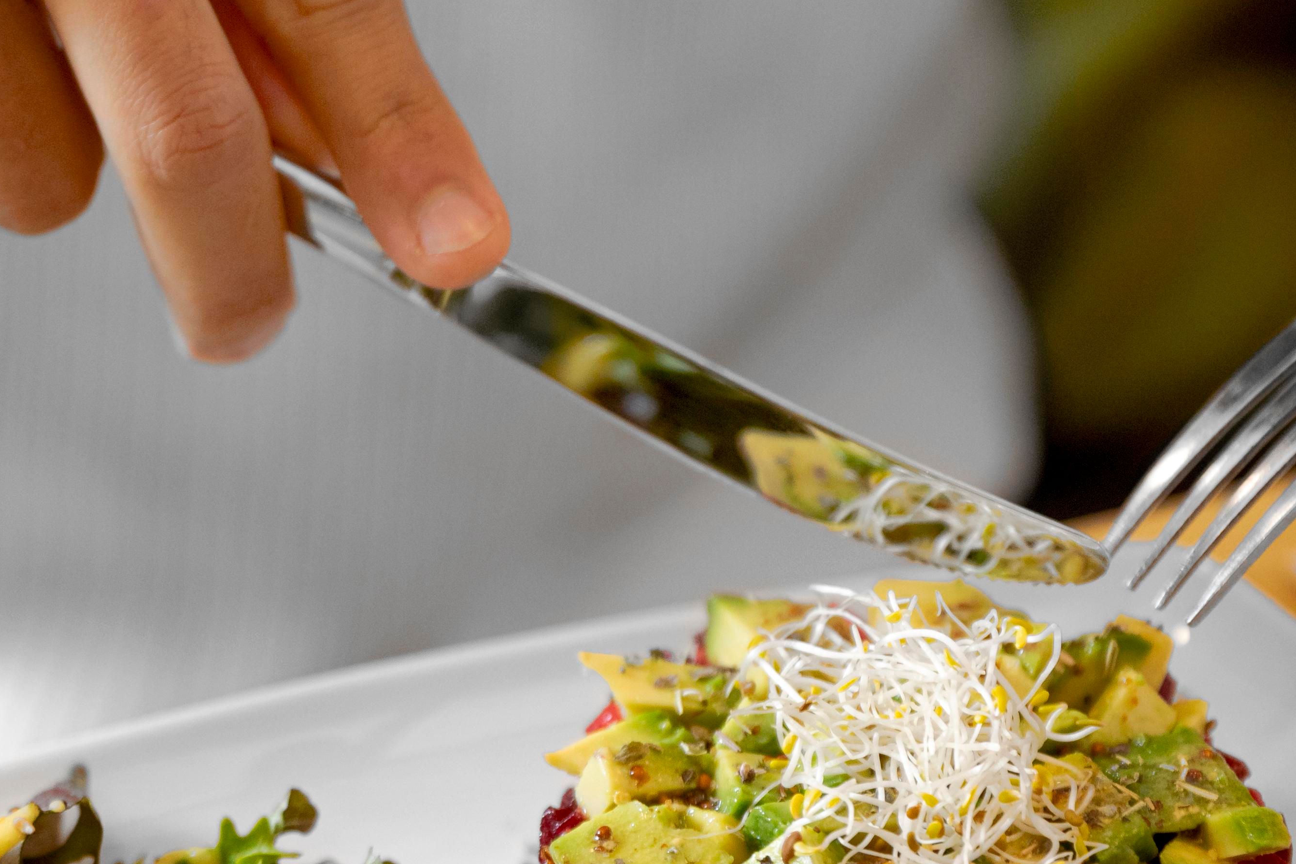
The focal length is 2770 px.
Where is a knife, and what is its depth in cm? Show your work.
Position in the image: (712, 416)
Endpoints: (289, 208), (1090, 579)
Apparent size = sqrt((1090 - 289)**2 + (579 - 208)**2) = 883 px
Real size ~ 11.3 cm
Depth = focal length * real size / apparent size = 2770 * 11.3 / 883 = 35.4 cm
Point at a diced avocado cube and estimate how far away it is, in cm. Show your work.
Position in the image: (645, 850)
Endpoints: (552, 863), (741, 836)
Apparent size = sqrt((741 - 552)**2 + (863 - 836)**2) = 191 px
Real size ~ 2.3 cm
Depth = focal length * real size / apparent size = 2770 * 2.3 / 191 = 33.4 cm
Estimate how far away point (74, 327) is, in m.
0.47
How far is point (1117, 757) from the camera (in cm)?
35.0
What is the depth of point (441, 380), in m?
0.50
